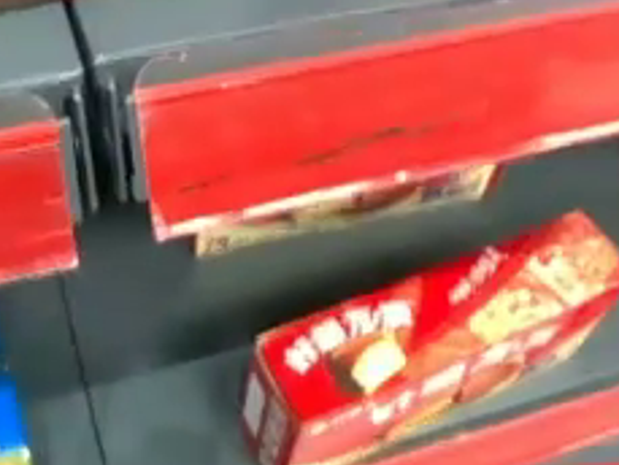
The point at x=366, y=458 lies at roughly 45.0cm from the camera.
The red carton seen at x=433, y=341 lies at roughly 40.6cm from the camera.
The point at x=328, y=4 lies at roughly 20.6cm from the camera.
